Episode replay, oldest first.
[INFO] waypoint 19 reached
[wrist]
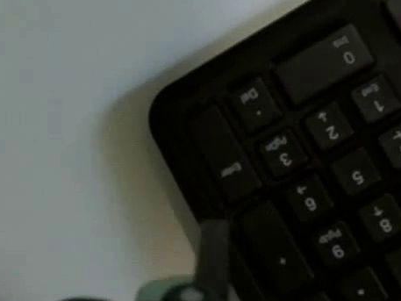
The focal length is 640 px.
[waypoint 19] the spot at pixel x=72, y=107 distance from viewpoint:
26 centimeters.
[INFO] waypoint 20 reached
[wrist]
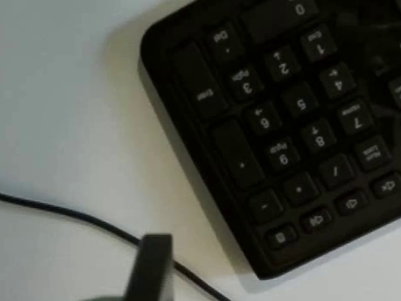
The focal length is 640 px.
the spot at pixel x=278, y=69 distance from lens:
30 centimeters.
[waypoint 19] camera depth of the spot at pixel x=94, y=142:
26 centimeters.
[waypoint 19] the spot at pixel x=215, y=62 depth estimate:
24 centimeters.
